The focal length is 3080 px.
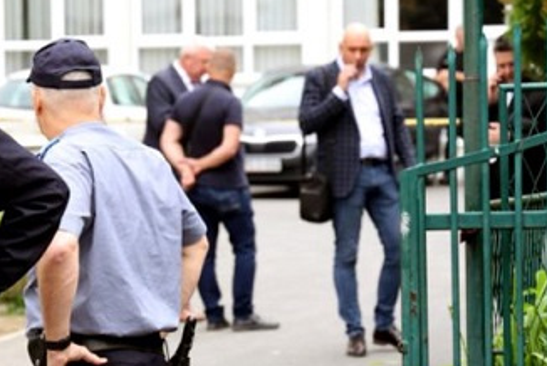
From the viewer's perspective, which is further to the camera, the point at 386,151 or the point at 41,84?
the point at 386,151

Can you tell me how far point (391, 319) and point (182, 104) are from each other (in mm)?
2657

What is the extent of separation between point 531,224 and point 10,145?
5.70 ft

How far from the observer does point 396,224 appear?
17.5 m

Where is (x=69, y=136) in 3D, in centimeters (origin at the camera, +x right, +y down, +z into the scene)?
(-58, -13, 880)

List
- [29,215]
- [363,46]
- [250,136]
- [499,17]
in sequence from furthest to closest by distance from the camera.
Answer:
[499,17] > [250,136] > [363,46] > [29,215]

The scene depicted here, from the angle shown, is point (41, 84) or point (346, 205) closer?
point (41, 84)

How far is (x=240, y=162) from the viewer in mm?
19465

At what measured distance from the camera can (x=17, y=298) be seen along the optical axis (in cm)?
2037

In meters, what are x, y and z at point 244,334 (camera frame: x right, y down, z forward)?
(-0.18, 0.93, 18.88)

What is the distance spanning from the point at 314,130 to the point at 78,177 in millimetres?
8739

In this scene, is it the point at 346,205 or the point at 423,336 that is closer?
the point at 423,336

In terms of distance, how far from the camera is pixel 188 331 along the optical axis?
9.16m

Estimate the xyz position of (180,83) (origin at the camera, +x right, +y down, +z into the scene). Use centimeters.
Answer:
(-60, -65, 1996)

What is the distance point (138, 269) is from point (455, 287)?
923mm

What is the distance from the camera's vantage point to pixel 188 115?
19270 mm

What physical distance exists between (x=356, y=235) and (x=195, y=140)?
2.18m

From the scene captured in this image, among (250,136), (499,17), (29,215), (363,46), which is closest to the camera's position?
(29,215)

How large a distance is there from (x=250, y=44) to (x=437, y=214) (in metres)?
38.4

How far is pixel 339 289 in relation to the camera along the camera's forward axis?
17.2 metres

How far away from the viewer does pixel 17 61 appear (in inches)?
1908

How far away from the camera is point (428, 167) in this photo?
8.83 meters

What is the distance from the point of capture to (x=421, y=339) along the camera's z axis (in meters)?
8.98
